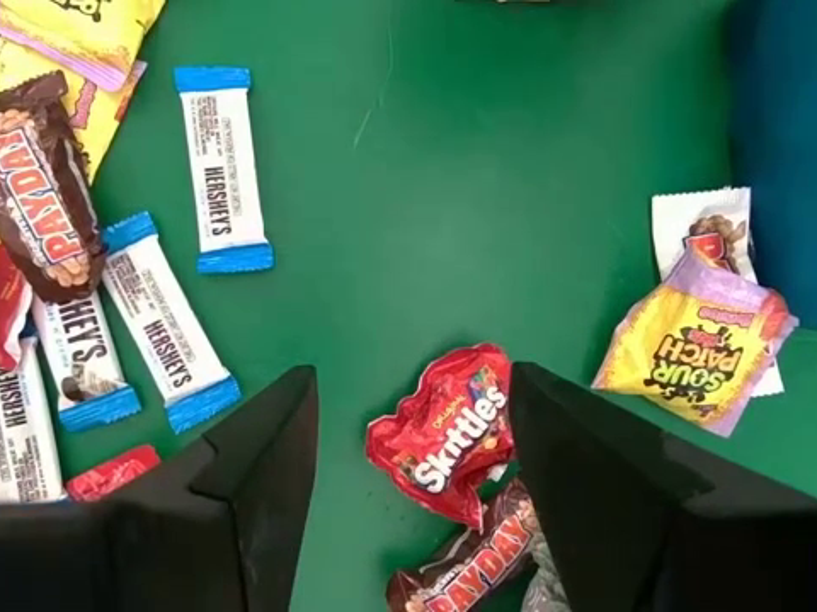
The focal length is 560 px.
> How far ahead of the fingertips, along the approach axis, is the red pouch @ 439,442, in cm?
around 10.9 cm
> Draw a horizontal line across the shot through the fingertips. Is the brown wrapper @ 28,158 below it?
no
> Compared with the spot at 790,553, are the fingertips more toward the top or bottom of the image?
top
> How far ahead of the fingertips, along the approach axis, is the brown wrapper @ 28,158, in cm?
around 12.8 cm
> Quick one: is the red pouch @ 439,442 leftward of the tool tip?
no
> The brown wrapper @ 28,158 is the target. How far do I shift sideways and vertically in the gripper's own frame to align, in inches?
left 5.5 in, up 1.3 in
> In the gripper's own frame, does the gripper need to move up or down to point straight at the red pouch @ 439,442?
down
